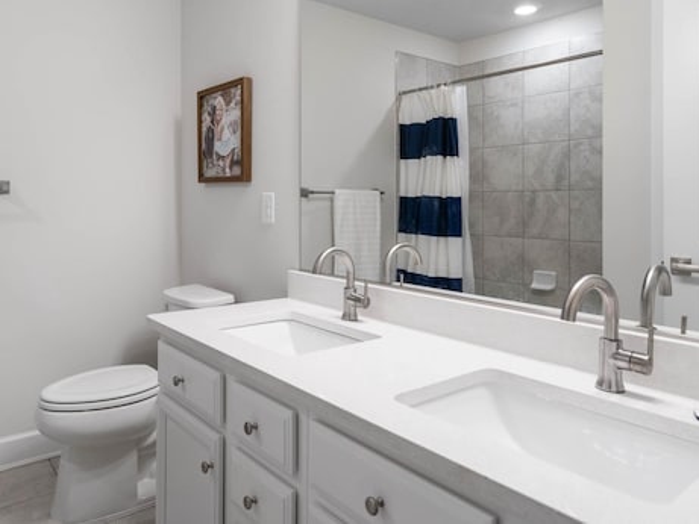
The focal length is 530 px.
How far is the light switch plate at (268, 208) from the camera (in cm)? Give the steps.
Opposite edges: (268, 192), (268, 224)
Real span ≈ 13.5 cm
Span in pixels = 224 - 192 = 32 px
Distance from the camera = focal length * real span / span in pixels = 530 * 13.5 / 32 = 223.6 cm
